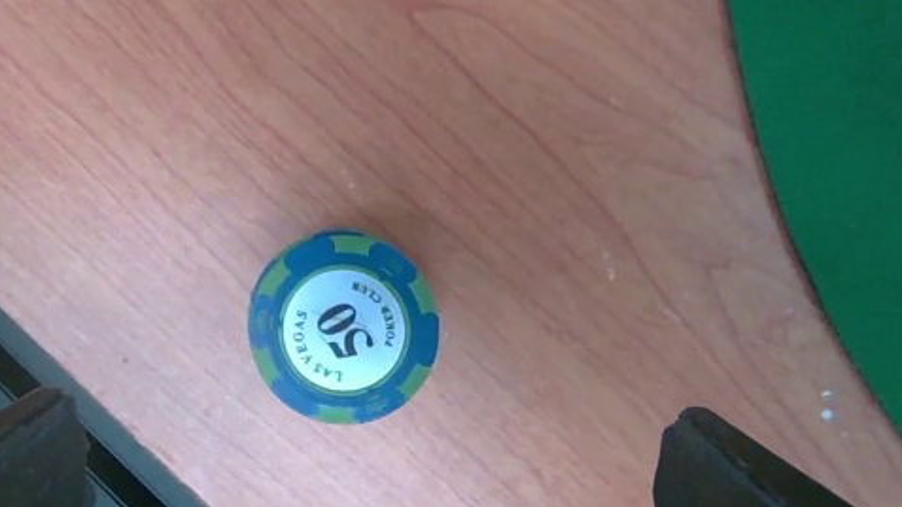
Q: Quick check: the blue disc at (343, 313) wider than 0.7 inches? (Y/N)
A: Y
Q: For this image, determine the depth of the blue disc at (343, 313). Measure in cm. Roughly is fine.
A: The camera is 16 centimeters from the blue disc at (343, 313).
